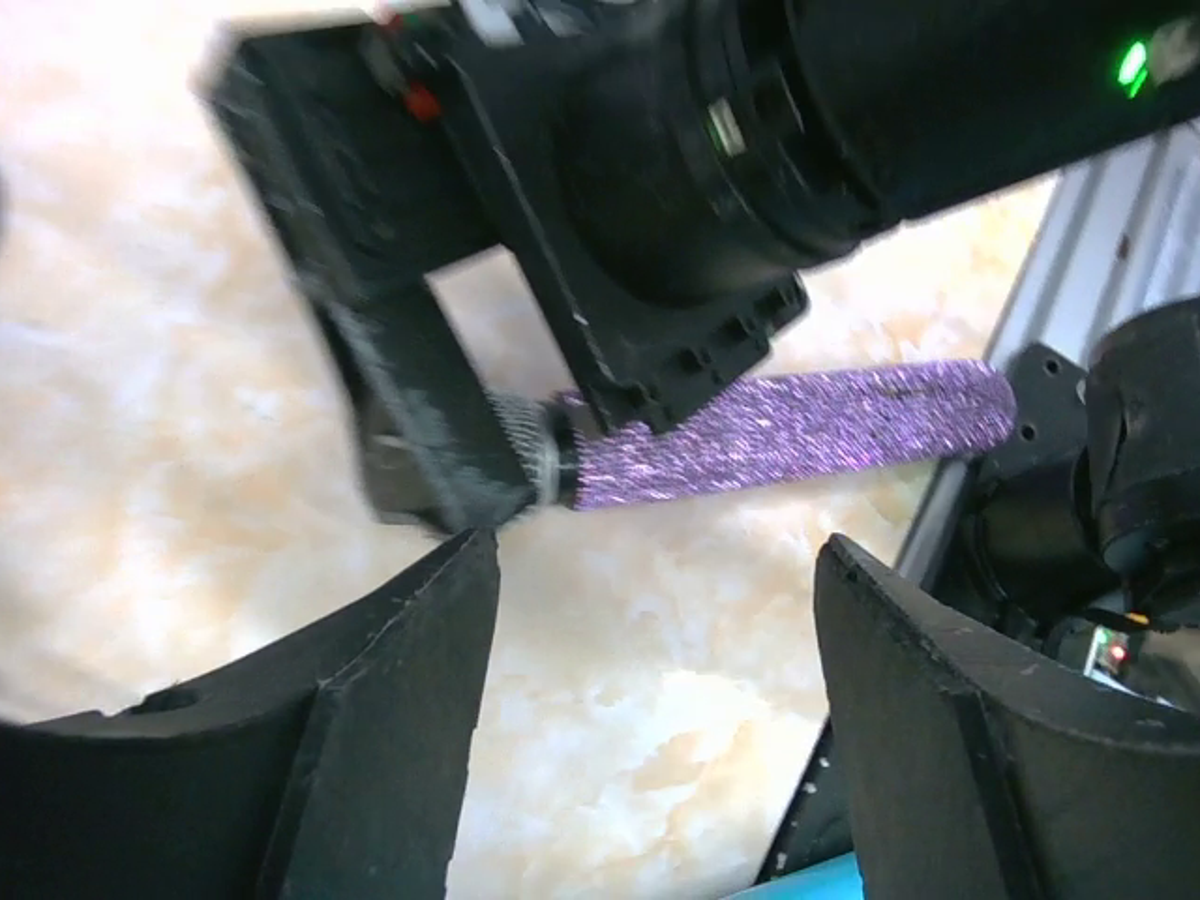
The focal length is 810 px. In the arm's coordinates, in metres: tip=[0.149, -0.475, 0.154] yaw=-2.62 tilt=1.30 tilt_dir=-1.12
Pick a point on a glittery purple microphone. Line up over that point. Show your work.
Glittery purple microphone: pixel (825, 422)
Where the gripper would land: (546, 671)
Gap right in the image: about 0.090 m
Gap up in the image: about 0.084 m
Image right, in the arm's axes = (cos(yaw), sin(yaw)) = (cos(-2.62), sin(-2.62)) = (-0.867, -0.498)
Image up, in the arm's axes = (-sin(yaw), cos(yaw)) = (0.498, -0.867)
Move = gap right * image right + gap up * image up = 0.090 * (-0.867, -0.498) + 0.084 * (0.498, -0.867) = (-0.036, -0.118) m
Goal = tip + move = (0.149, -0.475) + (-0.036, -0.118) = (0.113, -0.593) m
Length of the move = sqrt((-0.036)^2 + (-0.118)^2) = 0.123 m
Lined up to begin with (within 0.02 m)? 0.123 >= 0.02, so no
